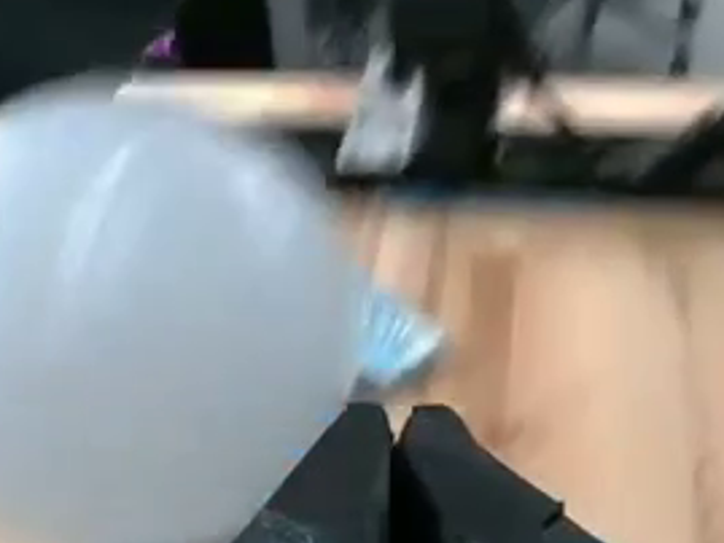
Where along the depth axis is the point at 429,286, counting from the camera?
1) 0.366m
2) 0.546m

2)

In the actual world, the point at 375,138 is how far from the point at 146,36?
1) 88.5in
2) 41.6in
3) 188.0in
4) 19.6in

4)

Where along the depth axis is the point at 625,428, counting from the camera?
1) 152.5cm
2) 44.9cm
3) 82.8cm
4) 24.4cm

2)

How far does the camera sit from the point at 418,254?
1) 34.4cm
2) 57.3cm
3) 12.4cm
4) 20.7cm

2)

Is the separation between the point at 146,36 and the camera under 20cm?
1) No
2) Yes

2)

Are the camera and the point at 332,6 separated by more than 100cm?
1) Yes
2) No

1)

